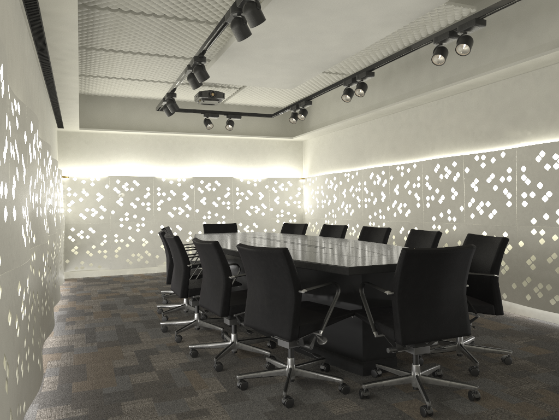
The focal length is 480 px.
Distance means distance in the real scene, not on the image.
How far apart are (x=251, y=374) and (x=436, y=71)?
3.82 meters

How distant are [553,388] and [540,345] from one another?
80cm

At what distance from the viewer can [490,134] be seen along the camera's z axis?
4.37 metres

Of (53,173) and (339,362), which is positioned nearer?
(339,362)

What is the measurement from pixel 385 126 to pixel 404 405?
4117 millimetres

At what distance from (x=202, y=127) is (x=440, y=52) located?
15.6 feet

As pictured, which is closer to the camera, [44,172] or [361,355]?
[361,355]

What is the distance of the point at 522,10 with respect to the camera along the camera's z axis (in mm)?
4035

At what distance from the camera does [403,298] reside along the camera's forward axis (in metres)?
2.23

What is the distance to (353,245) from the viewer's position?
3570 mm

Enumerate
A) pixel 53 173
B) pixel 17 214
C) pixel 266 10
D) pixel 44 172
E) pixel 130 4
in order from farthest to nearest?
pixel 53 173 → pixel 130 4 → pixel 44 172 → pixel 266 10 → pixel 17 214

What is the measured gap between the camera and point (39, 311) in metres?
2.55

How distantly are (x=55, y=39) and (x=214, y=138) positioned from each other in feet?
14.6

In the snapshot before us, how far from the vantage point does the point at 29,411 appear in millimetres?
2288

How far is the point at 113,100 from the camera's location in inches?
272

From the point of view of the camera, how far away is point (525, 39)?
401cm

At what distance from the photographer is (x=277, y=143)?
7863 mm

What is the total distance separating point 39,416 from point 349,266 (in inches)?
63.2

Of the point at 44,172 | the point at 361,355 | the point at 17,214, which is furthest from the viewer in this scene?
the point at 44,172

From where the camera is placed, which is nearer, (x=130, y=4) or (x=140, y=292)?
(x=130, y=4)

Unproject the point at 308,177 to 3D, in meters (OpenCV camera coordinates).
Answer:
(0.46, -0.52, 7.75)

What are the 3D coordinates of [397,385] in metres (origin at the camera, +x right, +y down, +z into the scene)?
(0.62, 0.92, 2.54)

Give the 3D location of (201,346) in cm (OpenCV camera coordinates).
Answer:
(-49, 86, 307)
